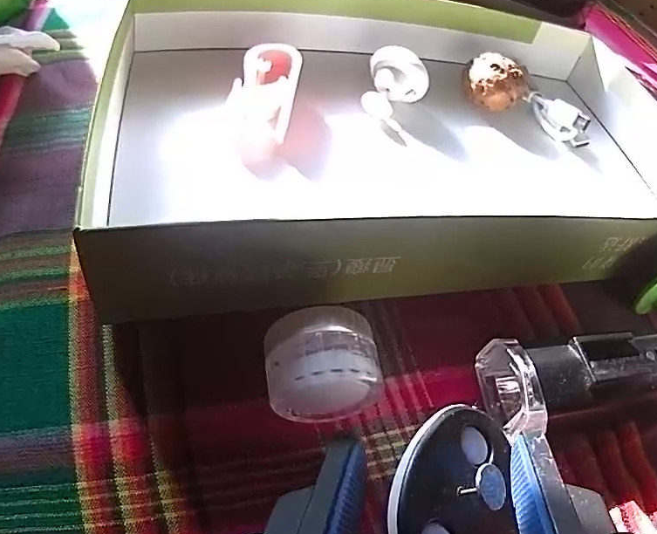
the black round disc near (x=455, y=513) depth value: 0.102 m.
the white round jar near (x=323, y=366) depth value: 0.115 m.
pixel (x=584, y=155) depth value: 0.231 m.
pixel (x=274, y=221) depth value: 0.119 m.
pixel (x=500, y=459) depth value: 0.115 m.
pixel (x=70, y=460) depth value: 0.114 m.
